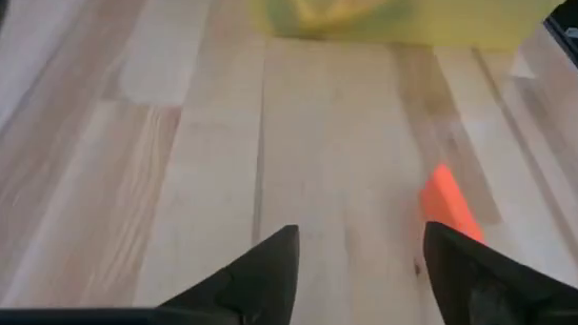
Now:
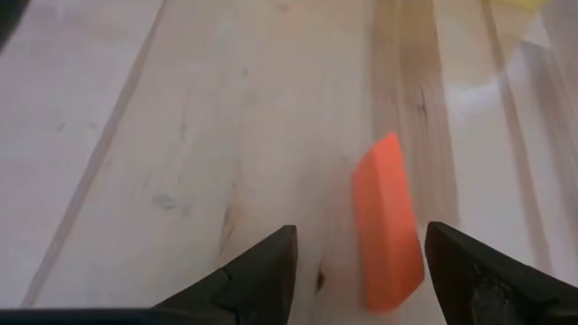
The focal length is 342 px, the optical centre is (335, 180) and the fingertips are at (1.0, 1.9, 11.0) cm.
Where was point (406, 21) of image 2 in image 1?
[423, 80]
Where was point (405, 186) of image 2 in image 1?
[462, 199]
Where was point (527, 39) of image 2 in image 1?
[514, 74]
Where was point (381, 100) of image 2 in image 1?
[423, 140]
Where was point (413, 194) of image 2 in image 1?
[463, 203]
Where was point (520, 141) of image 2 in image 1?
[528, 150]
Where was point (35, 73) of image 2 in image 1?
[198, 165]
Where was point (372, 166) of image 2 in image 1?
[435, 188]
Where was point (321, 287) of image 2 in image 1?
[419, 274]
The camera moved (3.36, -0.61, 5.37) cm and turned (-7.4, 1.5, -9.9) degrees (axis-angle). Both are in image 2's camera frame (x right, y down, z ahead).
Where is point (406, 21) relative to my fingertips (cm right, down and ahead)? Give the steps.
Match in image 1: (423, 80)
Lens distortion: small
With the camera's turn undone = (423, 80) rotated by (7.4, -1.5, 9.9) degrees = (438, 48)
Disparity in x = 438 - 406 = 32 px
Pixels from centre = 438 - 335 = 103 px
Depth = (focal length * move right - pixels from centre * move ahead) / disparity = (342 * 3.36 - 103 * 5.37) / 32 = (1149.12 - 553.11) / 32 = 596.01 / 32 = 18.6 cm
Right of the camera: about 4.0 cm
Down from the camera: about -8.8 cm
Offset = (right, down, depth) - fingertips = (4.0, -8.8, 18.6) - (1.0, 1.9, 11.0) = (3.0, -10.7, 7.6) cm
Would the fingertips close on that exact spot? no
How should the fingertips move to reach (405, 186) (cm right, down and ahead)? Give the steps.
Match in image 1: (462, 199)
Lens distortion: small
With the camera's turn undone = (462, 199) rotated by (7.4, -1.5, 9.9) degrees = (450, 176)
Disparity in x = 450 - 405 = 45 px
Pixels from centre = 450 - 335 = 115 px
Depth = (focal length * move right - pixels from centre * move ahead) / disparity = (342 * 3.36 - 115 * 5.37) / 45 = (1149.12 - 617.55) / 45 = 531.57 / 45 = 11.8 cm
Right of the camera = (x - centre x) * depth / focal length = (405 - 335) * 11.8 / 342 = 2.4 cm
Down from the camera = (y - centre y) * depth / focal length = (186 - 180) * 11.8 / 342 = 0.2 cm
Offset = (right, down, depth) - fingertips = (2.4, 0.2, 11.8) - (1.0, 1.9, 11.0) = (1.4, -1.7, 0.8) cm
Would the fingertips close on that exact spot? maybe
